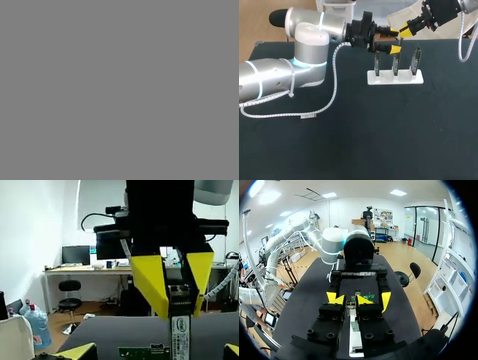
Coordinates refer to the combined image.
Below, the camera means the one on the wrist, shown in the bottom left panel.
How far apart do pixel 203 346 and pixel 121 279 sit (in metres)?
2.739

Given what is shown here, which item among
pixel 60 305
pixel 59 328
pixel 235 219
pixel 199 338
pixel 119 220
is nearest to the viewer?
pixel 119 220

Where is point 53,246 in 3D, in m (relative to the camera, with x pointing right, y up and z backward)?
(-1.238, 0.432, -3.048)

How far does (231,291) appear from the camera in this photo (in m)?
2.308

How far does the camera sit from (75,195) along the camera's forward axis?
318.8 cm

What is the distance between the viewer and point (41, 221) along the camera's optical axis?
266.1 cm

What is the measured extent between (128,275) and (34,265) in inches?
61.33

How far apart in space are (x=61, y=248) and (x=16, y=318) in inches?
99.31

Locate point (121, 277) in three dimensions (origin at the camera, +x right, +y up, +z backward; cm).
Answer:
(2.9, -13.3, -313.4)

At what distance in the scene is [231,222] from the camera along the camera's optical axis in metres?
2.523

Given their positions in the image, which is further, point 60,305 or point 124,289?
point 124,289

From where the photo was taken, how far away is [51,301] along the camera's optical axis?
9.441ft

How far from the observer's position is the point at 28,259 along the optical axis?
7.885ft

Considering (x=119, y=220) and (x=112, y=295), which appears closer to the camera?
(x=119, y=220)

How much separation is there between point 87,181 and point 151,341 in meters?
3.373

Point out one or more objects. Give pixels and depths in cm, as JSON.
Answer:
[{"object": "optical module", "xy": [179, 338], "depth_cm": 11.1}]

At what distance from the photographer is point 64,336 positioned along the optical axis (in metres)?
2.073

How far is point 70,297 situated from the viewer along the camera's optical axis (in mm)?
3114
